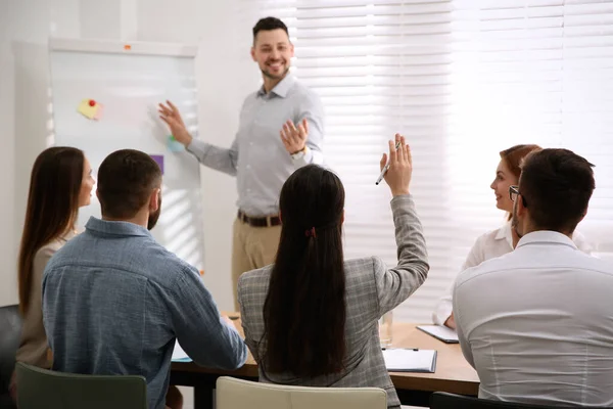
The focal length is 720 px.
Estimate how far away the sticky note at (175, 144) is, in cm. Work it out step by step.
Opposite edges: (168, 137), (183, 150)
Real size ≈ 11.4 cm
Size in pixels = √((183 − 168)² + (150 − 137)²) = 20 px
Distance from the camera = focal length × real size ÷ size in pixels = 720 × 11.4 ÷ 20 = 410.4 cm
